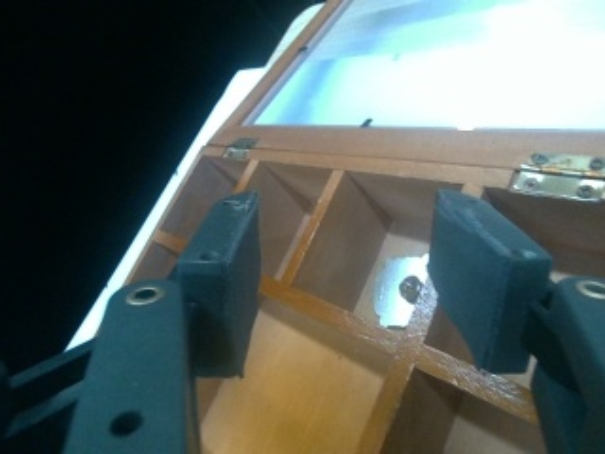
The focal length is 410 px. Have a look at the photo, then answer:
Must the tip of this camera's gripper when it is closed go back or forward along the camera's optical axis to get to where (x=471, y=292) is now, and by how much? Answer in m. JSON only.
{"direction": "back", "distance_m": 0.024}

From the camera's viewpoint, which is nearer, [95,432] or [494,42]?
[95,432]

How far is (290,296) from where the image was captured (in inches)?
6.51

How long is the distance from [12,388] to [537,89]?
23.2 cm

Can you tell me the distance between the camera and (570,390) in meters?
0.067

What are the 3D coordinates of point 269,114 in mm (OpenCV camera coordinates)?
(-22, -76, 278)

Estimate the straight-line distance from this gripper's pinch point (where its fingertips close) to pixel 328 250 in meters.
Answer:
0.071

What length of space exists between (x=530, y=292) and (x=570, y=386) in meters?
0.017

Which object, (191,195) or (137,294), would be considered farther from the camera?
(191,195)

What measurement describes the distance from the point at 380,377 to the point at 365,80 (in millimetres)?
199

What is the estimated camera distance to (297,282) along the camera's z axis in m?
0.174

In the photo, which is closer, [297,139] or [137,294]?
[137,294]

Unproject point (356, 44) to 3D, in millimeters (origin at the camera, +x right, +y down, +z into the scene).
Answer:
(42, -141, 314)

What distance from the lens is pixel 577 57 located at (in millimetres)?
195

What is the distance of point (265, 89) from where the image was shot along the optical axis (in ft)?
0.930

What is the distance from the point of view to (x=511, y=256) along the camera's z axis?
75 mm

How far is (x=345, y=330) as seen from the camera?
5.62 inches

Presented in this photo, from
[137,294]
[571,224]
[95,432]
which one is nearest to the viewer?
[95,432]

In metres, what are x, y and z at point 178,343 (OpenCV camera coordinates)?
(-0.019, 0.018, 0.062)

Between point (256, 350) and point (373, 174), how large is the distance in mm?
122

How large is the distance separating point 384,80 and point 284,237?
12.7 centimetres

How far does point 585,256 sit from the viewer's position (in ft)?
0.475

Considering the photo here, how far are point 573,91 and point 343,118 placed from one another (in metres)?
0.137

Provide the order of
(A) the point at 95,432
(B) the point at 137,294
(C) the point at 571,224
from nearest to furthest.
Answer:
1. (A) the point at 95,432
2. (B) the point at 137,294
3. (C) the point at 571,224

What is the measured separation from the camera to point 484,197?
0.452ft

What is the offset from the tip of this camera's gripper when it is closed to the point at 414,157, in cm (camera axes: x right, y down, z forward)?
(3.2, -3.6, 4.9)

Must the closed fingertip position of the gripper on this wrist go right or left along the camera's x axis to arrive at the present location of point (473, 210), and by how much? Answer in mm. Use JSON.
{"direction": "right", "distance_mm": 27}
